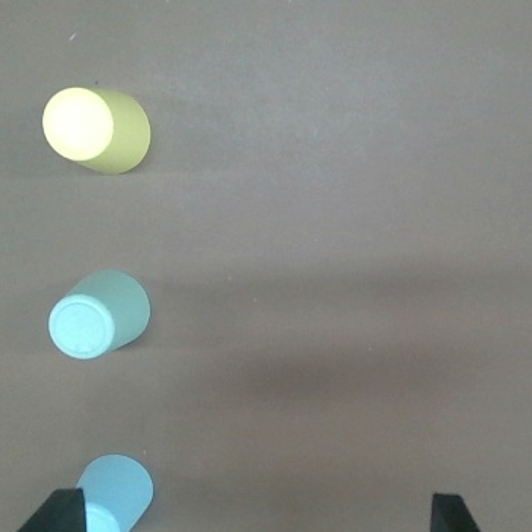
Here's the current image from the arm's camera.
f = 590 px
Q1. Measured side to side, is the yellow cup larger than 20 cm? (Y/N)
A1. N

